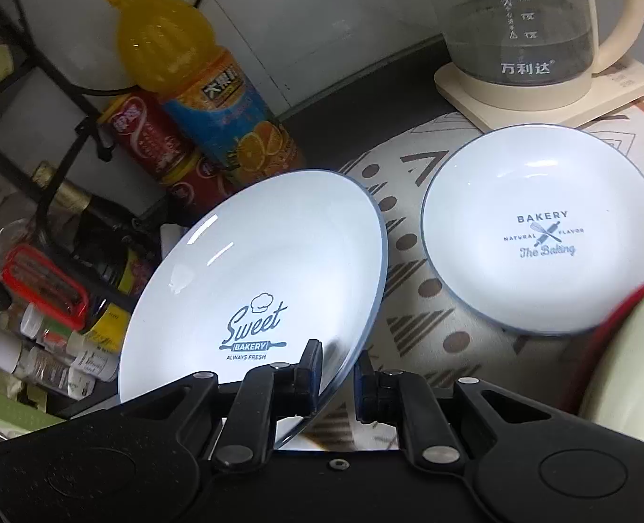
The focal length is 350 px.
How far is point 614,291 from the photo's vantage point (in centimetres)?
16.7

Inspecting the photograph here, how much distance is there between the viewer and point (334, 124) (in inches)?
14.63

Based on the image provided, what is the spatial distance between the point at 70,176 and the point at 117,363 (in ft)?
0.718

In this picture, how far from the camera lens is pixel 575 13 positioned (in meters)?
0.166

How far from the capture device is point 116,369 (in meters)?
0.348

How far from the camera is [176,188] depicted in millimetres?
342

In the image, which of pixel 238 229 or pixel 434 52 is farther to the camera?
pixel 434 52

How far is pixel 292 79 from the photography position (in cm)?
35.9

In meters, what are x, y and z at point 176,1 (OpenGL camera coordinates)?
(-0.126, 0.218, -0.217)

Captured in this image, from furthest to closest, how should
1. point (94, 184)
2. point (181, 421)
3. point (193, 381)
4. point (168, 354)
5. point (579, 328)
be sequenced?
1. point (94, 184)
2. point (168, 354)
3. point (579, 328)
4. point (193, 381)
5. point (181, 421)

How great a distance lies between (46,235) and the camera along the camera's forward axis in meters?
0.193

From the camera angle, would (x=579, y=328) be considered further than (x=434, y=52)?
No

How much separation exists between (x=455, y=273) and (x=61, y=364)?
17.50 inches

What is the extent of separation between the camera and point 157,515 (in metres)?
0.037

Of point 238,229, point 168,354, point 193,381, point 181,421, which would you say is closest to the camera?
point 181,421

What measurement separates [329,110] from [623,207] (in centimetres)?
31.1

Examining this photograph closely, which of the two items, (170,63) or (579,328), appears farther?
(170,63)

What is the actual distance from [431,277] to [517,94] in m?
0.174

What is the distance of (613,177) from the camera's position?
0.185 m

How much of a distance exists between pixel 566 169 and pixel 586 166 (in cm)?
1.7

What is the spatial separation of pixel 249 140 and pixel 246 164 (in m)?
0.025

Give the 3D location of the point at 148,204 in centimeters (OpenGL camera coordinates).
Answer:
(-21.0, 6.9, -38.5)

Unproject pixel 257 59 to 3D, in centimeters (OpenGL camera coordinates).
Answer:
(-7.2, 21.9, -33.2)
